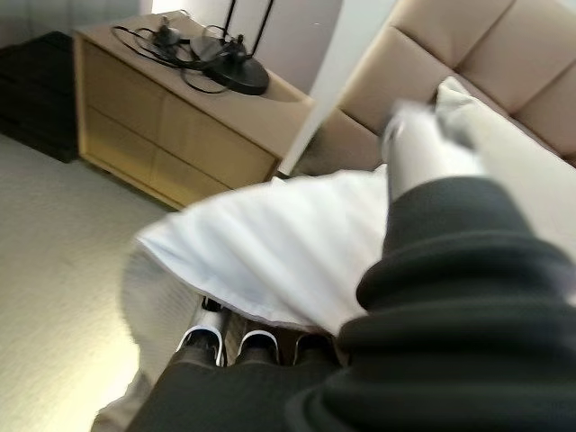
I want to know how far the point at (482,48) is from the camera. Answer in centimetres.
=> About 58.5cm.
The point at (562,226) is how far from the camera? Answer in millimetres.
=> About 511mm.
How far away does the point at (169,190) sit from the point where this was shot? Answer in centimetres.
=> About 64.6cm.
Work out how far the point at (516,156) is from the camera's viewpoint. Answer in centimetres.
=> About 56.2cm.
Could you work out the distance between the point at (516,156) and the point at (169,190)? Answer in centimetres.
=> About 74.4cm.
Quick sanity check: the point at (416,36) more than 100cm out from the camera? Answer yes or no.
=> No.
